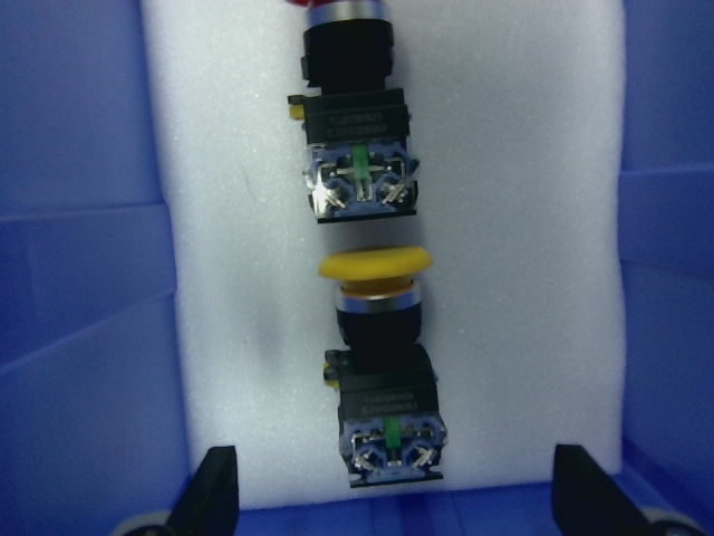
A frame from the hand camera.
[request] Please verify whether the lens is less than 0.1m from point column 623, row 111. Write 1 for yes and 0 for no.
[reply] 0
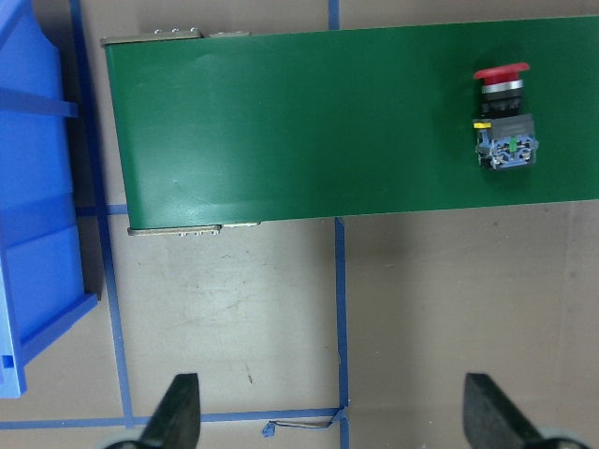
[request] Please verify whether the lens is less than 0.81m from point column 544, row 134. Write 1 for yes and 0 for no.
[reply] 1
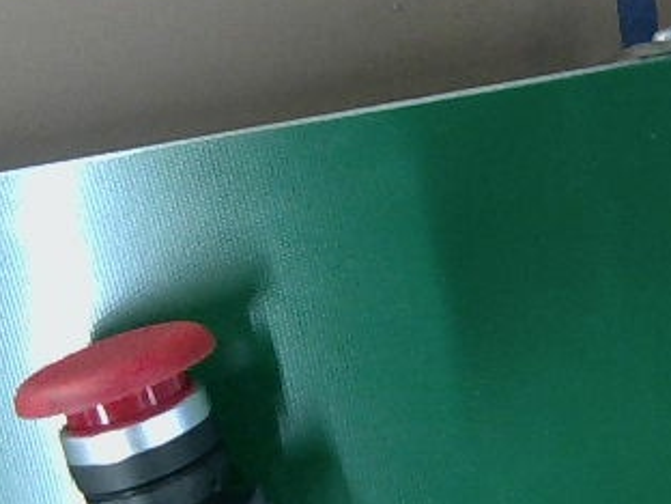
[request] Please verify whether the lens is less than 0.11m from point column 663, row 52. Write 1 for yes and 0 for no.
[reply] 0
